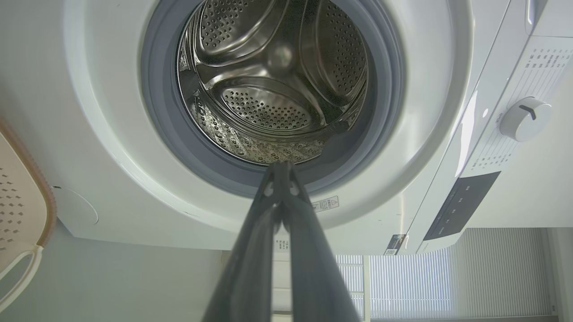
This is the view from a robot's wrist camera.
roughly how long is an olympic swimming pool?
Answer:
50 metres
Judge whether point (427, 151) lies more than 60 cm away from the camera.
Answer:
Nope
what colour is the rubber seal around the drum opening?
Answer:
the rubber seal is grey.
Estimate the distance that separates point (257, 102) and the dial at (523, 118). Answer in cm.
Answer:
61.4
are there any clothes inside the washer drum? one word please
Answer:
no
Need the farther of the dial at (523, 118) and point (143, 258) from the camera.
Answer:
point (143, 258)
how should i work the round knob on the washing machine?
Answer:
grip it lightly around its edge and twist it gently rather than pulling on it.
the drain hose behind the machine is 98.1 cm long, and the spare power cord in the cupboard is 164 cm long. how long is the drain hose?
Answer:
the drain hose is 98.1 cm long.
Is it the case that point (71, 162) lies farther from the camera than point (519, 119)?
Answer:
Yep
